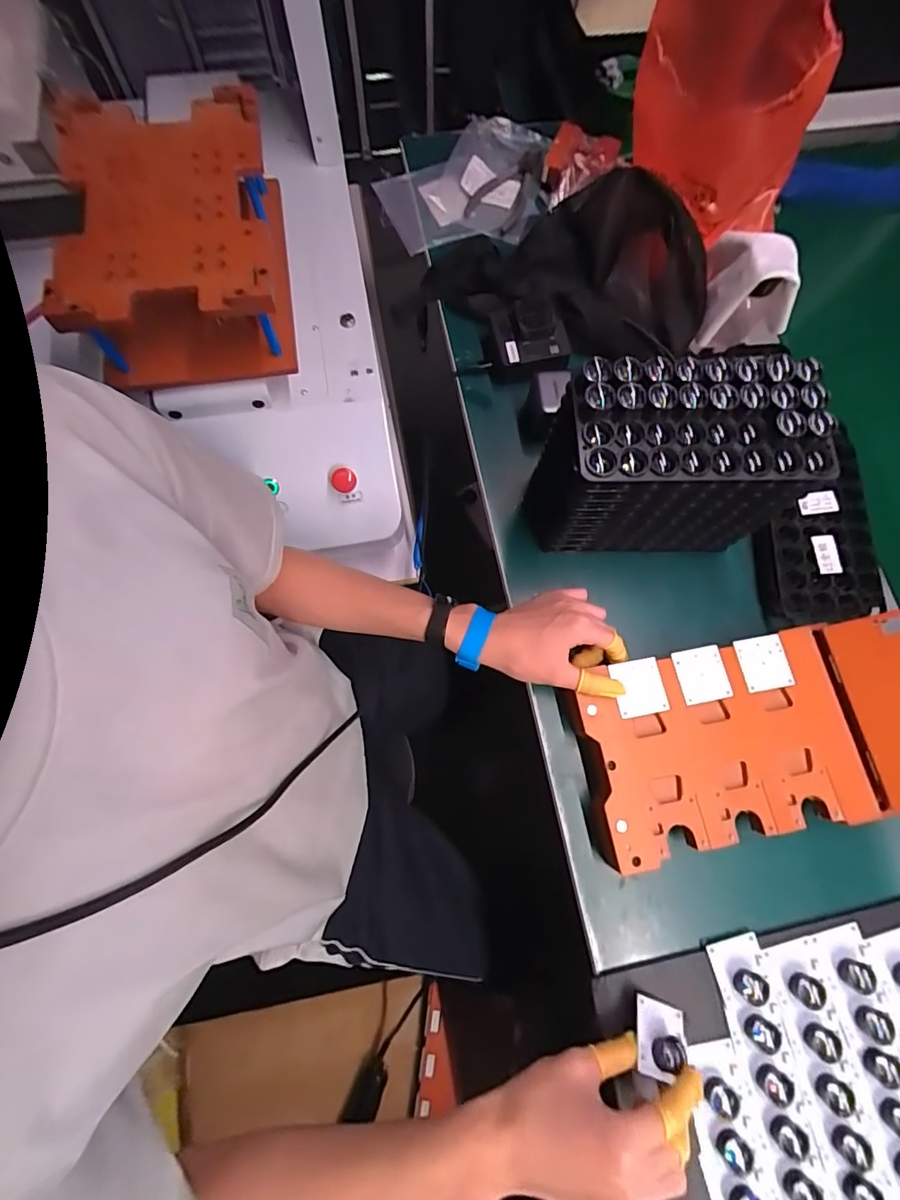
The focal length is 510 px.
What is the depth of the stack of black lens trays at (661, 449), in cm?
46.0
